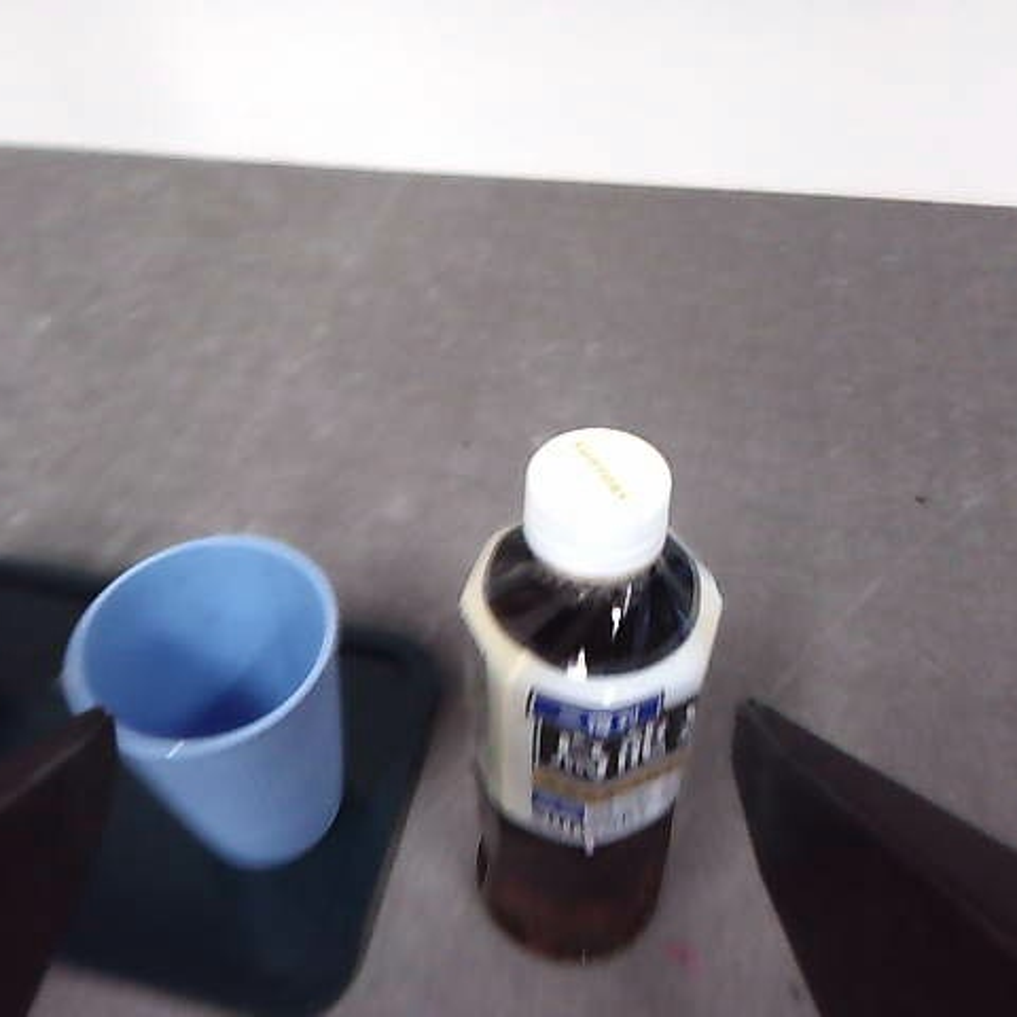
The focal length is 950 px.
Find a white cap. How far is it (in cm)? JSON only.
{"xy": [598, 486], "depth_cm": 19.7}
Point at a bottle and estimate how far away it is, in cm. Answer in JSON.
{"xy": [592, 613], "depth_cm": 20.7}
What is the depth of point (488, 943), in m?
0.33
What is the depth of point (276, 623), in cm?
33.7
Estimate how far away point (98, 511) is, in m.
0.49
